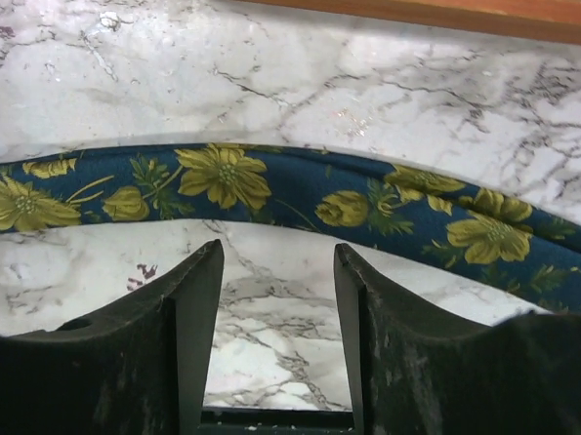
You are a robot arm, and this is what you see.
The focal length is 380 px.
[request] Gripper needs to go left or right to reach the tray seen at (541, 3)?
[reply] right
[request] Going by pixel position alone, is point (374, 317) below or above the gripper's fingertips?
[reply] below
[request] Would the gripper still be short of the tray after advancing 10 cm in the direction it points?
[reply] no
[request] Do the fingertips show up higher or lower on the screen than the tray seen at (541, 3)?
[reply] lower
